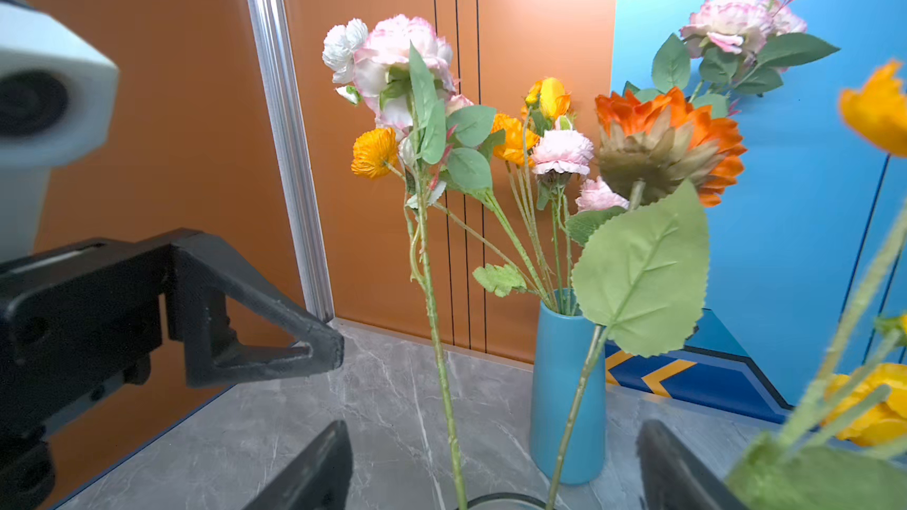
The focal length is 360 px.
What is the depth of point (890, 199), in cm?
43.0
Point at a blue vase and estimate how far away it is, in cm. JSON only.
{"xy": [564, 332], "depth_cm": 38.8}
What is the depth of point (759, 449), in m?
0.114
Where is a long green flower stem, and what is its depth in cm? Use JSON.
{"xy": [802, 420], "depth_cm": 11.0}
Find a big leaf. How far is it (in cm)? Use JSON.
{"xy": [641, 270], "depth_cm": 20.2}
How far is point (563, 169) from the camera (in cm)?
38.9
